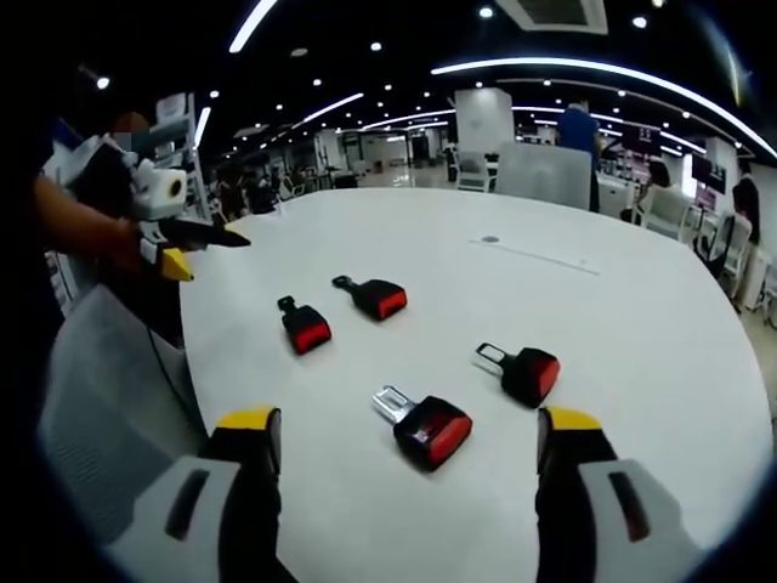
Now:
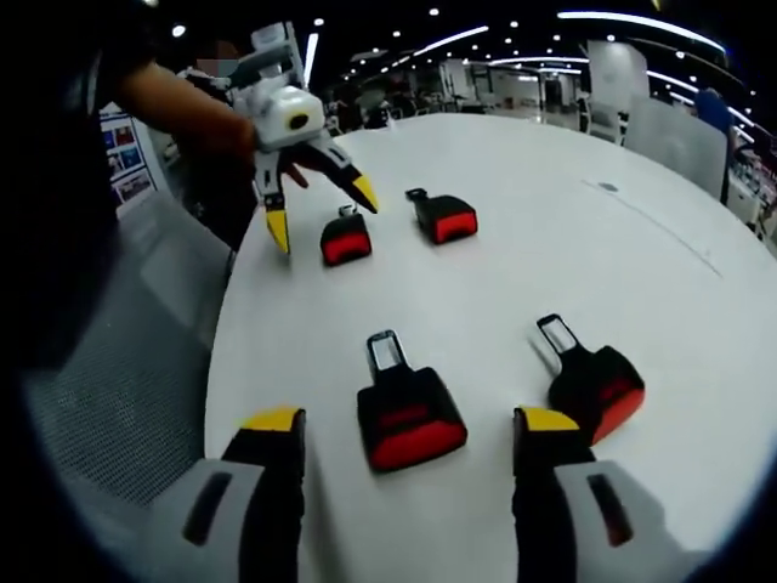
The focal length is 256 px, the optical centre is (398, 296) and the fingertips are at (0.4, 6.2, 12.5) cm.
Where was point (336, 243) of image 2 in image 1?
[304, 334]
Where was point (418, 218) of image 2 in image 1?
[356, 302]
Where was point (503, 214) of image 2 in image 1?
[417, 285]
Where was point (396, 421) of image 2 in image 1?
[430, 430]
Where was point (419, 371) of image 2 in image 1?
[423, 401]
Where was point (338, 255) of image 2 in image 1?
[307, 344]
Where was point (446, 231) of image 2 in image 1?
[386, 309]
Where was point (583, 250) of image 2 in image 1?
[486, 296]
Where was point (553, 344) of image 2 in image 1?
[491, 359]
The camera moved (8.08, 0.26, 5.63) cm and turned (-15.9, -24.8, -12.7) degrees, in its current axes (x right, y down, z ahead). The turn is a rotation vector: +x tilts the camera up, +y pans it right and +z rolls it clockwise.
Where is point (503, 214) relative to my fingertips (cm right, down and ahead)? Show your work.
Same point in image 1: (417, 285)
Lens distortion: too large to triangulate
Depth ≈ 27.7 cm
Right of the camera ≈ 12.5 cm
Down from the camera ≈ -9.8 cm
From the fingertips = (right, down, depth) − fingertips = (12.5, -9.8, 27.7) − (0.4, 6.2, 12.5) = (12.1, -16.0, 15.2) cm
Between the fingers? no
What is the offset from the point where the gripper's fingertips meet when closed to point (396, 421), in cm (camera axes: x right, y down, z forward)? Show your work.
Same point in image 1: (430, 430)
Lens distortion: small
Corrected for the turn = (430, 430) rotated by (15.9, 24.8, 12.7) degrees = (520, 376)
Shift in x = 520 − 396 = 124 px
Pixels from centre = 520 − 398 = 122 px
Depth = (focal length × move right − pixels from centre × move ahead) / shift = (256 × 8.08 − 122 × 5.63) / 124 = (2068.48 − 686.86) / 124 = 1381.62 / 124 = 11.1 cm
Right of the camera ≈ -0.1 cm
Down from the camera ≈ 5.9 cm
From the fingertips = (right, down, depth) − fingertips = (-0.1, 5.9, 11.1) − (0.4, 6.2, 12.5) = (-0.5, -0.3, -1.4) cm
Between the fingers? yes
